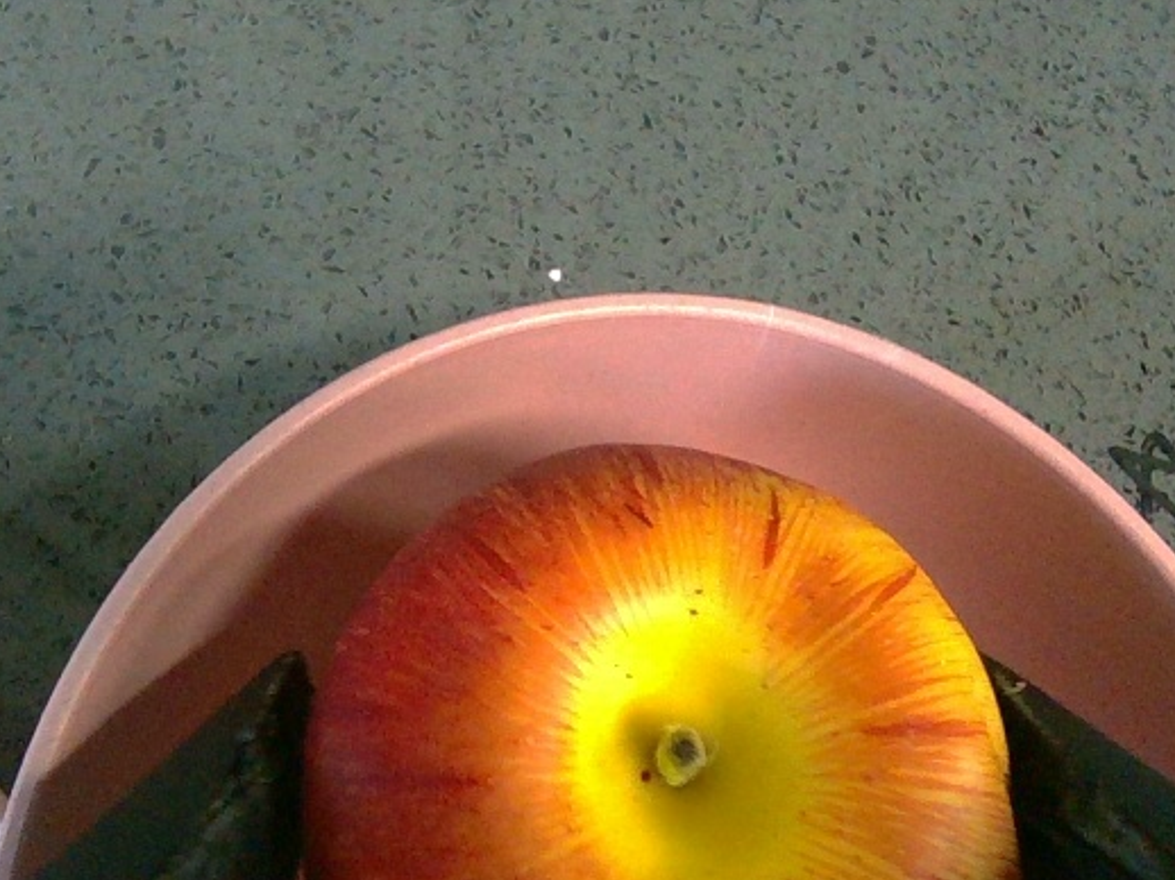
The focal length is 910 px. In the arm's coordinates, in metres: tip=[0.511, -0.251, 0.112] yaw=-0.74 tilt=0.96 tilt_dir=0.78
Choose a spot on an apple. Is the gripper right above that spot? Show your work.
Apple: at (656, 738)
Where the gripper would land: (612, 663)
Error right in the image: about -0.001 m
Error up in the image: about -0.011 m
Image right, in the arm's axes = (cos(yaw), sin(yaw)) = (cos(-0.74), sin(-0.74)) = (0.738, -0.674)
Image up, in the arm's axes = (-sin(yaw), cos(yaw)) = (0.674, 0.738)
Move = error right * image right + error up * image up = -0.001 * (0.738, -0.674) + (-0.011) * (0.674, 0.738) = (-0.008, -0.007) m
Goal = tip + move = (0.511, -0.251) + (-0.008, -0.007) = (0.503, -0.258) m
Length of the move = sqrt((-0.008)^2 + (-0.007)^2) = 0.011 m
Lined up (within 0.02 m)? 0.011 < 0.02, so yes
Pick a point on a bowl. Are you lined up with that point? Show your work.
Bowl: at (1069, 590)
Where the gripper would land: (612, 663)
Error right in the image: about 0.055 m
Error up in the image: about 0.010 m
Image right, in the arm's axes = (cos(yaw), sin(yaw)) = (cos(-0.74), sin(-0.74)) = (0.738, -0.674)
Image up, in the arm's axes = (-sin(yaw), cos(yaw)) = (0.674, 0.738)
Move = error right * image right + error up * image up = 0.055 * (0.738, -0.674) + 0.010 * (0.674, 0.738) = (0.047, -0.030) m
Goal = tip + move = (0.511, -0.251) + (0.047, -0.030) = (0.558, -0.281) m
Length of the move = sqrt(0.047^2 + (-0.030)^2) = 0.056 m
Lined up (within 0.02 m)? 0.056 >= 0.02, so no
